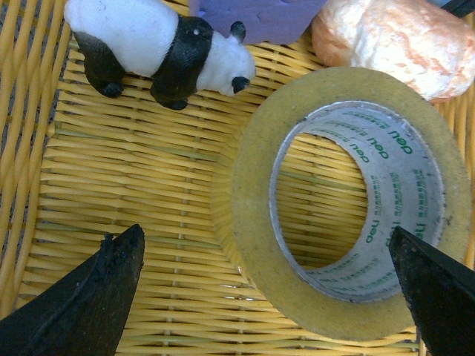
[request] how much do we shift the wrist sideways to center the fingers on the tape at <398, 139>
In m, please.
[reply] 0.063 metres to the right
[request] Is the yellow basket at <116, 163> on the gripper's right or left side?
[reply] left
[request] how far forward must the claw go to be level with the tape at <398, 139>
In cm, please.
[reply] about 4.8 centimetres
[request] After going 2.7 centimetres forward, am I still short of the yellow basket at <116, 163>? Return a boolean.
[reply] true
